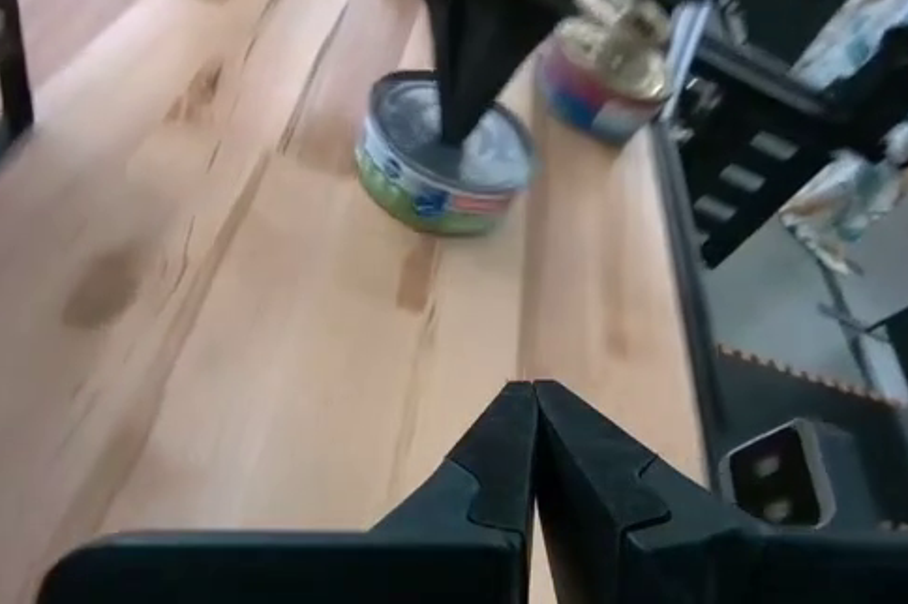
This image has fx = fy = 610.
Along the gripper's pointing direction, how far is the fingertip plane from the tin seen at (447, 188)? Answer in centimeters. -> 17.1
